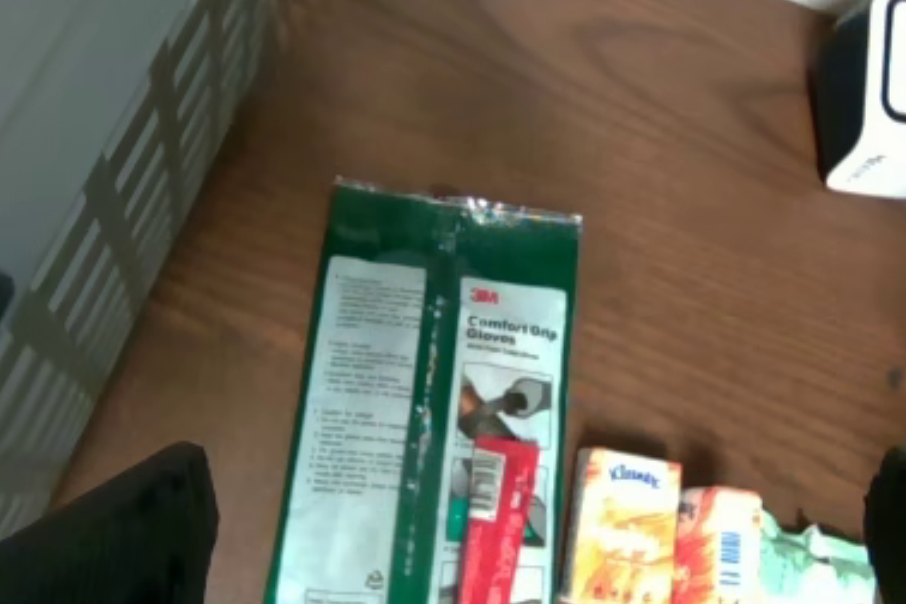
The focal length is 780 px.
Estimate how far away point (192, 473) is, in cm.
9.3
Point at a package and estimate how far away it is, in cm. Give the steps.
Location: (447, 274)
Endpoints: (299, 410), (560, 444)
Size in pixels = √((560 − 299)² + (444 − 410)²) = 263 px
Actual size ≈ 13.3 cm
Depth = focal length × actual size / size in pixels = 780 × 13.3 / 263 = 39.4 cm
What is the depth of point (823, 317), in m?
0.496
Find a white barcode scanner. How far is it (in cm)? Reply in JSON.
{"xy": [895, 87], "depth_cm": 48.8}
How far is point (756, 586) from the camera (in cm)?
36.7
